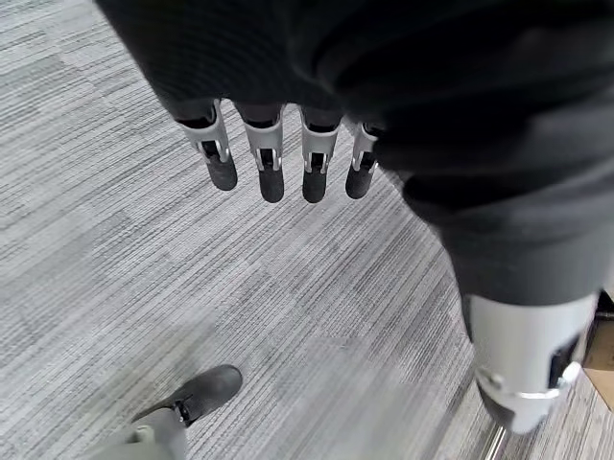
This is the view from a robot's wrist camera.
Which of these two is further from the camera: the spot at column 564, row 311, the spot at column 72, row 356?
spot at column 72, row 356
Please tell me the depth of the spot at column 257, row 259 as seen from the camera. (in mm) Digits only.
595
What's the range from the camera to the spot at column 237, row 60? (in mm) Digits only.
68
